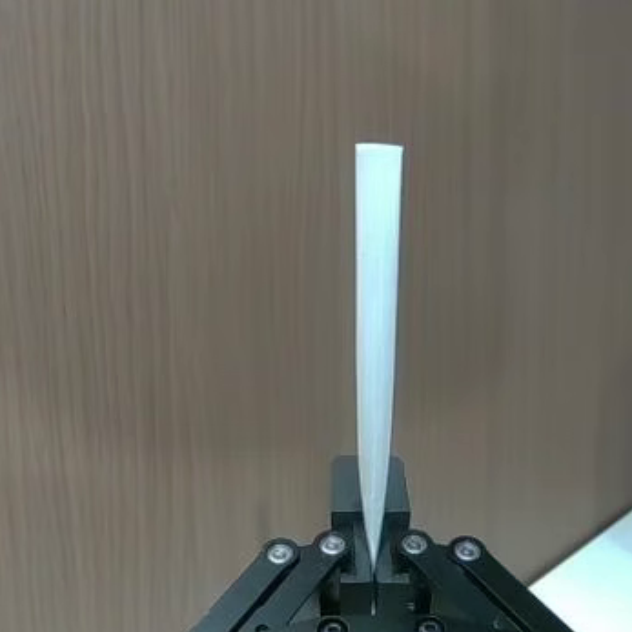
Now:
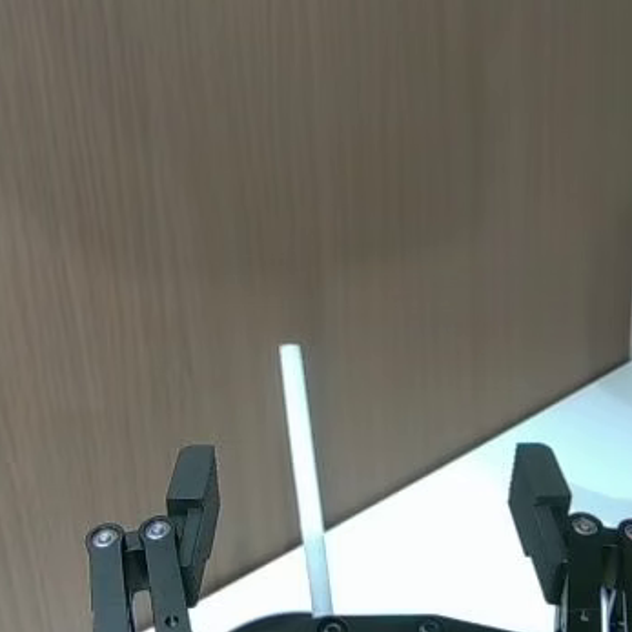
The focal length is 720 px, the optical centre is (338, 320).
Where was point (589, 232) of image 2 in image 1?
[596, 375]
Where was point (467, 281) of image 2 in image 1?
[482, 435]
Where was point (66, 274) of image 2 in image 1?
[64, 459]
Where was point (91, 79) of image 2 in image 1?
[108, 240]
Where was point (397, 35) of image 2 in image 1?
[422, 186]
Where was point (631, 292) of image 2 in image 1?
out of view
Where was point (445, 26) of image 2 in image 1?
[467, 176]
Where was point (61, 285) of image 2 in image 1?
[57, 472]
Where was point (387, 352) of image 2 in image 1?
hidden
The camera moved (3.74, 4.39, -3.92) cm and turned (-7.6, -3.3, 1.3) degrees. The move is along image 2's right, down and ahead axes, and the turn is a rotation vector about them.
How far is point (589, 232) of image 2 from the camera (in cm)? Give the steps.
Same point in image 1: (596, 375)
Lens distortion: small
Without the rotation = (596, 375) rotated by (7.6, 3.3, -1.3) degrees = (644, 273)
Shift in x = 644 - 589 = 55 px
Pixels from centre = 644 - 338 = 306 px
Depth = (focal length · move right - pixels from centre · move ahead) / shift = (720 · 3.74 - 306 · (-3.92)) / 55 = (2692.8 - (-1199.52)) / 55 = 3892.32 / 55 = 70.8 cm
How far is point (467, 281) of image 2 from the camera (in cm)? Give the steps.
Same point in image 1: (482, 435)
Lens distortion: small
Without the rotation = (482, 435) rotated by (7.6, 3.3, -1.3) degrees = (525, 336)
Shift in x = 525 - 467 = 58 px
Pixels from centre = 525 - 338 = 187 px
Depth = (focal length · move right - pixels from centre · move ahead) / shift = (720 · 3.74 - 187 · (-3.92)) / 58 = (2692.8 - (-733.04)) / 58 = 3425.84 / 58 = 59.1 cm
